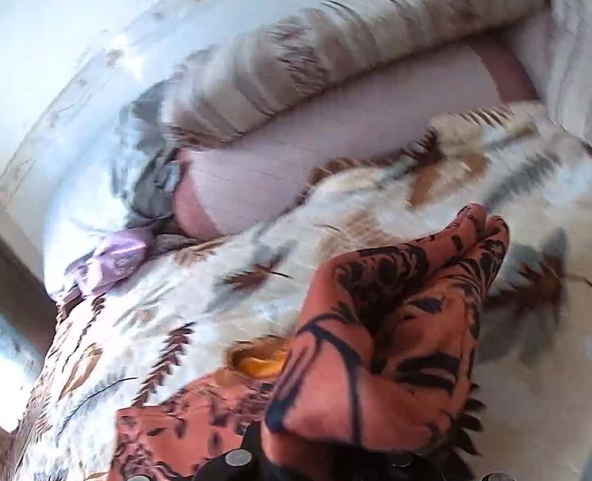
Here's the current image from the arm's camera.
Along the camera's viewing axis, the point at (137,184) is 26.5 inches out.
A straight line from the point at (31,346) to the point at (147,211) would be 33.1 inches long.
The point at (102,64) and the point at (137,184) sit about 17.2 inches from each other.
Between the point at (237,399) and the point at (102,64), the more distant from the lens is the point at (102,64).
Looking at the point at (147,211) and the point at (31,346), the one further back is the point at (31,346).
